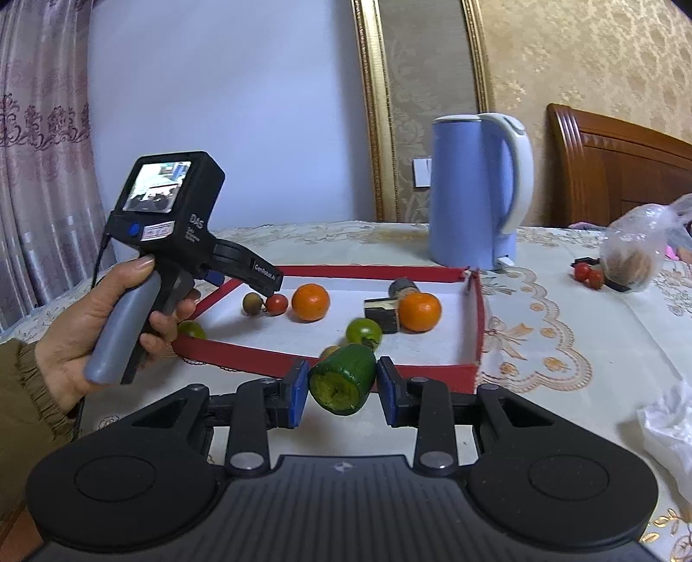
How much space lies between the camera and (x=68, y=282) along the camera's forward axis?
1.04 metres

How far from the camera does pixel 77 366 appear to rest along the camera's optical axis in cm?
17.3

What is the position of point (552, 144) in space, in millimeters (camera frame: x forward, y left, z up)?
(867, -729, 499)

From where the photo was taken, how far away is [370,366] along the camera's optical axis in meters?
0.14

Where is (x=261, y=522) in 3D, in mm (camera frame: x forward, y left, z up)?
(40, 13, -37)

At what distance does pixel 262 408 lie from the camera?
3.10 inches

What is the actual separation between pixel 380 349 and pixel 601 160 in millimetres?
1093

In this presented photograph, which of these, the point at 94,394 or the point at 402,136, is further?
the point at 402,136

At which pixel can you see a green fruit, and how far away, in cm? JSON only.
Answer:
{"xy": [343, 381], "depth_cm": 12.4}

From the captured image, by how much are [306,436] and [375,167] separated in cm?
87.5

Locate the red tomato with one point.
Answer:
(276, 304)

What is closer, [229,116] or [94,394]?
[94,394]

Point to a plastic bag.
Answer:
[632,255]

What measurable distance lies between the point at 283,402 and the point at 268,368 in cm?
19.2

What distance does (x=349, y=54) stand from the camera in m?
0.88

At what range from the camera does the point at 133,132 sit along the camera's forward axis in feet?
3.39

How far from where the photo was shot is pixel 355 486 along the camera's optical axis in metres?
0.05

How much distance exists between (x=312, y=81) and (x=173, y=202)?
0.98 metres

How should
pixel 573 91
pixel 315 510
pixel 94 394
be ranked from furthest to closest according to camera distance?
pixel 573 91 > pixel 94 394 > pixel 315 510

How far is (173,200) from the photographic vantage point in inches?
7.69
